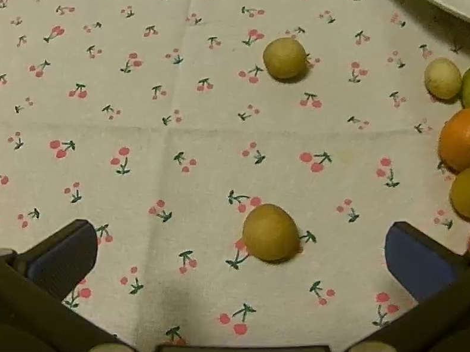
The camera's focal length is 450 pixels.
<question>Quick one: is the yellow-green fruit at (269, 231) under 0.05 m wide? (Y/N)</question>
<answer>Y</answer>
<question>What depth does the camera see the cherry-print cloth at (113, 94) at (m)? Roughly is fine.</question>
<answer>~0.28 m</answer>
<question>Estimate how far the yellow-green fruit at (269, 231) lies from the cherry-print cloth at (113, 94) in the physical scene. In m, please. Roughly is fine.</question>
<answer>~0.14 m</answer>
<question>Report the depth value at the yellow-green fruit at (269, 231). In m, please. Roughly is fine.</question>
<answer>~0.20 m</answer>
